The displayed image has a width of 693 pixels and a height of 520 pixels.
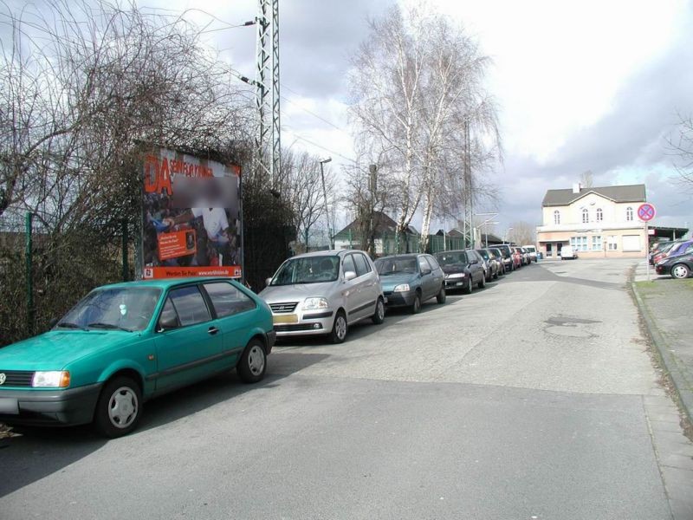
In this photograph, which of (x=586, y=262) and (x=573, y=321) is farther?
(x=586, y=262)

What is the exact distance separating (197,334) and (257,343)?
133cm

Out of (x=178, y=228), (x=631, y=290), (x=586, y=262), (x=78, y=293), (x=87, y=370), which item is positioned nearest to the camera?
(x=87, y=370)

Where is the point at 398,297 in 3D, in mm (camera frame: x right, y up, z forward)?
(1366, -998, 15164)

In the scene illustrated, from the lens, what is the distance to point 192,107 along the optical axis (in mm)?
11352

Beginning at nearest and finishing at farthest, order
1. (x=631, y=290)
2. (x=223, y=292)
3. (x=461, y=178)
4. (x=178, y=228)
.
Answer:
(x=223, y=292), (x=178, y=228), (x=631, y=290), (x=461, y=178)

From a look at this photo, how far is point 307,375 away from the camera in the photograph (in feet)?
27.6

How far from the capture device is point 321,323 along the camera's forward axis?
10.6 m

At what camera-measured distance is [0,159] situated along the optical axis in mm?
8617

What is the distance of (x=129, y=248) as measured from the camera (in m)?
11.3

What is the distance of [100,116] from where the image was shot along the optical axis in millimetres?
9805

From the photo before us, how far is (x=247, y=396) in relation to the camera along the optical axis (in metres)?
7.32

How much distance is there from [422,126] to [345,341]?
70.4 ft

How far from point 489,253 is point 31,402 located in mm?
26579

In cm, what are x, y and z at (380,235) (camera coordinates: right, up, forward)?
(164, 118, 2747)

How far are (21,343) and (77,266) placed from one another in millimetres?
3678

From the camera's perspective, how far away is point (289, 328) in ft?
35.2

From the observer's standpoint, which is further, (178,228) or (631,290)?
(631,290)

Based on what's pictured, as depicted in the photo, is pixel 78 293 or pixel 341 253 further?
pixel 341 253

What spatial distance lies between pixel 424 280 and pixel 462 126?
17.2 meters

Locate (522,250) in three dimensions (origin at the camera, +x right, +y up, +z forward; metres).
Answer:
(14.22, 0.73, 46.16)

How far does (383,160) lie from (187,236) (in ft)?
62.5

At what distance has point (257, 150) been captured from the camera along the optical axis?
15578mm
